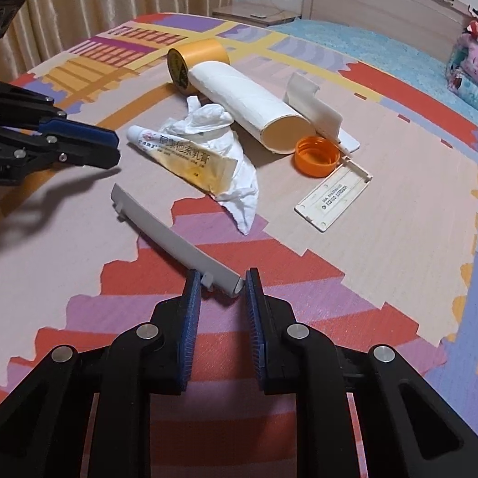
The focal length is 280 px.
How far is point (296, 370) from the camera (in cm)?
6.8
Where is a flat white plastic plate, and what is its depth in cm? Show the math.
Pixel: (335, 197)
Edge pixels: (321, 182), (348, 207)
Apparent size = √((348 - 321)² + (207 - 182)²) = 37 px
Actual size ≈ 2.3 cm
Distance from the camera = focal length × actual size / apparent size = 280 × 2.3 / 37 = 17.4 cm
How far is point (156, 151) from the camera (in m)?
0.19
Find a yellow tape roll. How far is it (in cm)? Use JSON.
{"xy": [196, 60], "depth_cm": 20.9}
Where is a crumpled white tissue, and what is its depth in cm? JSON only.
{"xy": [246, 187], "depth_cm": 16.7}
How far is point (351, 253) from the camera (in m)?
0.15
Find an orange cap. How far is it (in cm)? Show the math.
Pixel: (316, 156)
Edge pixels: (294, 149), (339, 164)
Apparent size = √((339 - 294)² + (164 - 149)²) = 47 px
Actual size ≈ 3.1 cm
Distance from the camera = focal length × actual size / apparent size = 280 × 3.1 / 47 = 18.5 cm
